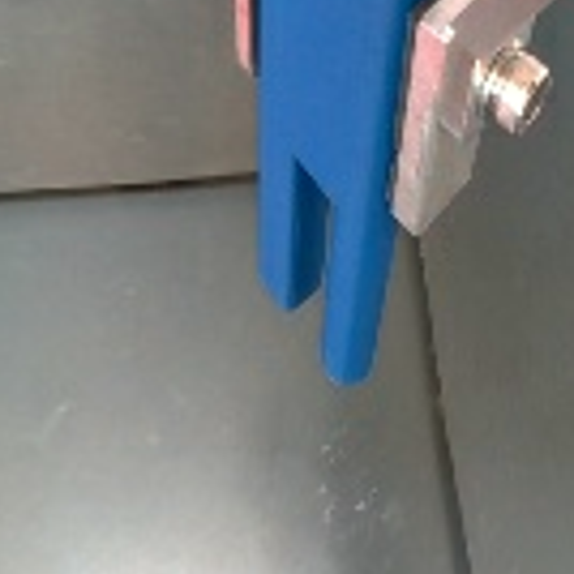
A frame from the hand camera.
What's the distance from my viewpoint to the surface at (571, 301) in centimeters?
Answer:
~26.4 cm
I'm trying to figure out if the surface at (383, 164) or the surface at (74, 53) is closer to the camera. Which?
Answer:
the surface at (383, 164)
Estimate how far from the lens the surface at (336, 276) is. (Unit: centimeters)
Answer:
~16.3 cm
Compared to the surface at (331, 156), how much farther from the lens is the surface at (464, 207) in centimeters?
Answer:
~16.8 cm
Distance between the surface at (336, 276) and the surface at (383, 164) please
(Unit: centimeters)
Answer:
~3.4 cm
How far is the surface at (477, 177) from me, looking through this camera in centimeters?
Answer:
~31.1 cm
